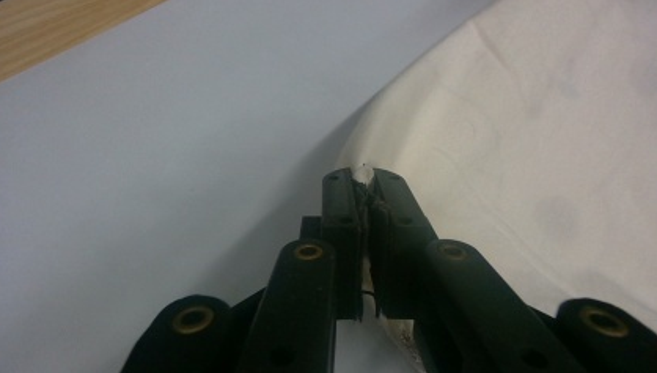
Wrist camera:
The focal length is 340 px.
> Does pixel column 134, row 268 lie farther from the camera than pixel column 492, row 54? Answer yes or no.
No.
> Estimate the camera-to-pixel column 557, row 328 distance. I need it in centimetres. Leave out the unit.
6.0
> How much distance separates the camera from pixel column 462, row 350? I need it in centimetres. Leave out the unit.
5.6
